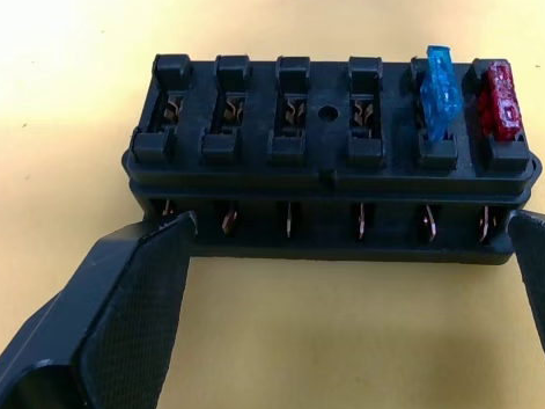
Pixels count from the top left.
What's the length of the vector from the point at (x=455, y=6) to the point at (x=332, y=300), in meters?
0.117
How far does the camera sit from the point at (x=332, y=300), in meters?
0.113
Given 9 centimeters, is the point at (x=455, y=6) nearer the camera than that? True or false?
False
